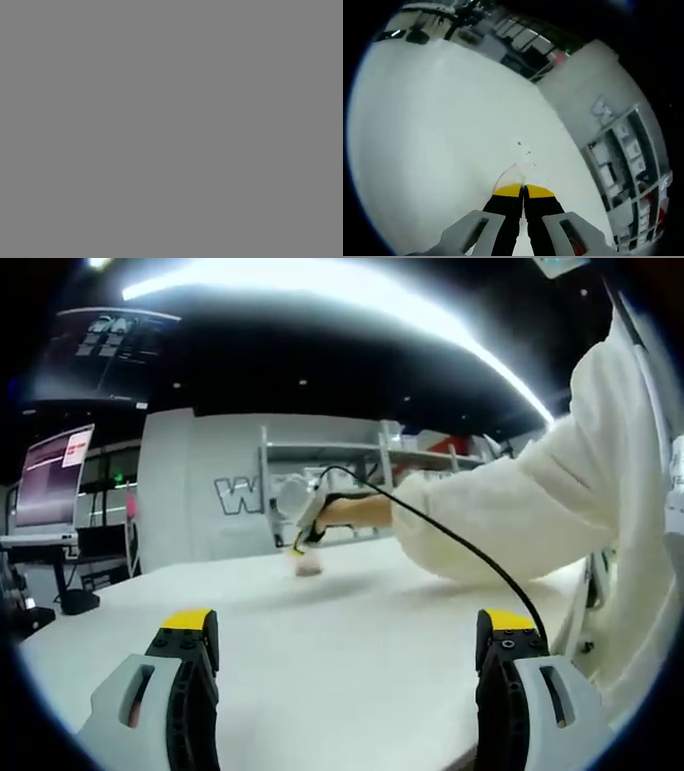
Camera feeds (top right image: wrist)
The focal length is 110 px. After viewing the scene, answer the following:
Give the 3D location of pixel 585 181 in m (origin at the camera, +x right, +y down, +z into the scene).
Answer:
(0.338, 0.255, 0.477)

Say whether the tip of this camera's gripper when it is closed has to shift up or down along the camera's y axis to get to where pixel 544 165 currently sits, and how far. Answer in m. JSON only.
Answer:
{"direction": "down", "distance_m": 0.031}

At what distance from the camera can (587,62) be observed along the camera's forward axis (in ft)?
5.740

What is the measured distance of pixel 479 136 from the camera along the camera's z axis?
0.622ft

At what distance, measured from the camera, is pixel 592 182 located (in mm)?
587

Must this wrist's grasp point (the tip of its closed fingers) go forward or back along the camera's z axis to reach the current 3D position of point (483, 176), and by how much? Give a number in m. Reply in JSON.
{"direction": "forward", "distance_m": 0.025}

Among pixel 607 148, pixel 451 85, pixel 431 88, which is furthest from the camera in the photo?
pixel 607 148

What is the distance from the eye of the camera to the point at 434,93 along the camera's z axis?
6.06 inches

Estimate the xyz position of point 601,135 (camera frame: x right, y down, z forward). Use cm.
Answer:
(164.6, 5.5, 186.7)

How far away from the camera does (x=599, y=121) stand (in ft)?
6.266

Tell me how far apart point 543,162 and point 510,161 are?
0.397ft

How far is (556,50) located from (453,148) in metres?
3.632

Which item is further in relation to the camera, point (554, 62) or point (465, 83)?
point (554, 62)

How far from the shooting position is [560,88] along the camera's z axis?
215.7cm

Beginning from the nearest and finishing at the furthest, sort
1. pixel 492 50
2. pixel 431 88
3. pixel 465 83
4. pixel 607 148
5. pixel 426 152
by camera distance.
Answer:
pixel 426 152
pixel 431 88
pixel 465 83
pixel 492 50
pixel 607 148

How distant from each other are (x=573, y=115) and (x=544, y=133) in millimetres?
2058

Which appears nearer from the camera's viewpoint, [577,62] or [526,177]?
[526,177]

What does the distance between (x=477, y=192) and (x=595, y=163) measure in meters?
2.089

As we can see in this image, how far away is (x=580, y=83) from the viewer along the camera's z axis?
6.361 ft

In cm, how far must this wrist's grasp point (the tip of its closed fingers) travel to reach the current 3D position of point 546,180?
15.3

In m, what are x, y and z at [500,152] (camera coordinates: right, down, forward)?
(-0.036, 0.037, 0.206)

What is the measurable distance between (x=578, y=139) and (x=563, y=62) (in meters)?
1.700

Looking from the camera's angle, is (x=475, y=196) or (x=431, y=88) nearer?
(x=475, y=196)

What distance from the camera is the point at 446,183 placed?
0.106 m

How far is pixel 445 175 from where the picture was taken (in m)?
0.111

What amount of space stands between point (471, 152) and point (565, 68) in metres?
2.566

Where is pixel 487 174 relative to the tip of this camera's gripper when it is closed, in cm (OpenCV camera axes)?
(-6.0, 0.7, 3.2)
